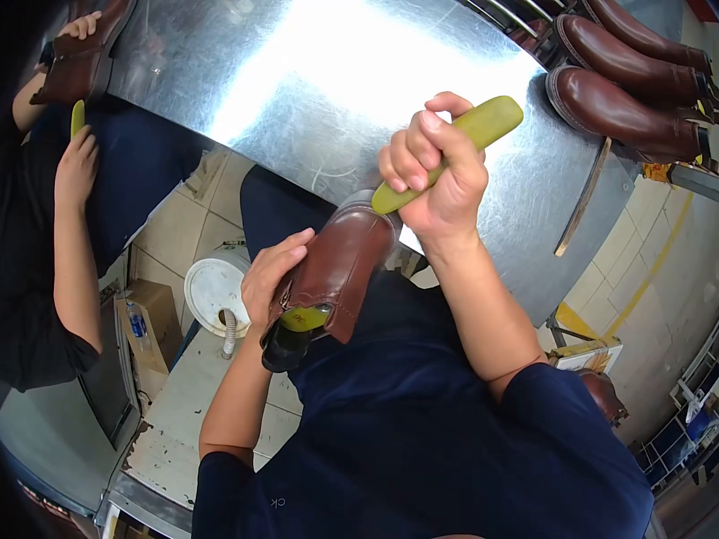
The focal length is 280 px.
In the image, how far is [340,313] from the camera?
17.9 cm

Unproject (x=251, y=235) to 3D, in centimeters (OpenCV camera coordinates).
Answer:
(-18.4, -5.8, 44.0)

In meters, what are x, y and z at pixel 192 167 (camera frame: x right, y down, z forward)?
(-0.333, -0.199, 0.441)

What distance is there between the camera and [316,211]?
418mm

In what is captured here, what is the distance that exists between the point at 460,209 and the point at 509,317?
0.14 meters

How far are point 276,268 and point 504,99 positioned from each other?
0.24 m

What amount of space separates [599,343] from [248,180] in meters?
0.94

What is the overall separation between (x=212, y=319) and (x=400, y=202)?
2.921 feet

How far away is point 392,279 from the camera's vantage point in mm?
474

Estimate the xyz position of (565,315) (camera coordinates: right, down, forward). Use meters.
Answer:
(1.203, 0.270, 1.273)

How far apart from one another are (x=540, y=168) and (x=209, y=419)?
563 mm

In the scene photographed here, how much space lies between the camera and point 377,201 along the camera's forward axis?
0.25m

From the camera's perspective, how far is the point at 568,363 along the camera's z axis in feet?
1.69

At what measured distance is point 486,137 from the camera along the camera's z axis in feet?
0.61

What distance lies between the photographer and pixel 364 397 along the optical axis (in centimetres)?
30.7

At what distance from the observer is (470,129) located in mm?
186

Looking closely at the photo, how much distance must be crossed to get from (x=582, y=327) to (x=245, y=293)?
1.81 metres

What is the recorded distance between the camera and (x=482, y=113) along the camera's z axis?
0.18m
